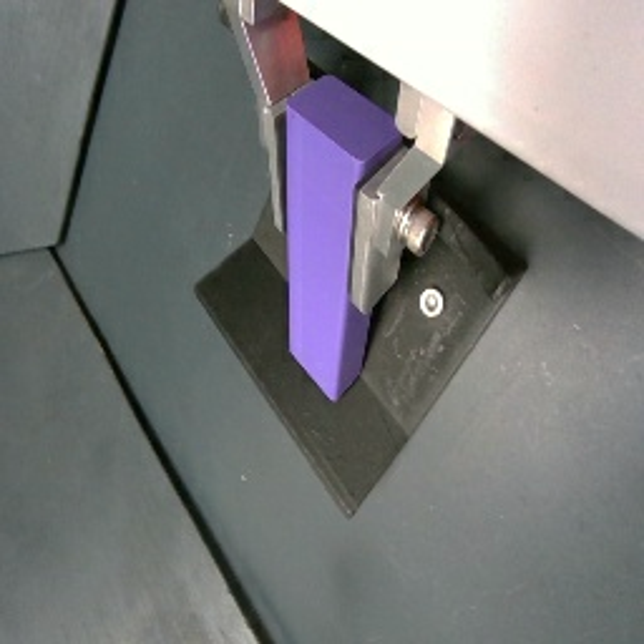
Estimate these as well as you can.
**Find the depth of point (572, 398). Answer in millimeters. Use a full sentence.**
Along the camera's viewing axis, point (572, 398) is 157 millimetres out.

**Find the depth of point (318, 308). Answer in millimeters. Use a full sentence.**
Along the camera's viewing axis, point (318, 308) is 163 millimetres out.

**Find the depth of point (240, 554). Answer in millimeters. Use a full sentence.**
Along the camera's viewing axis, point (240, 554) is 264 millimetres out.

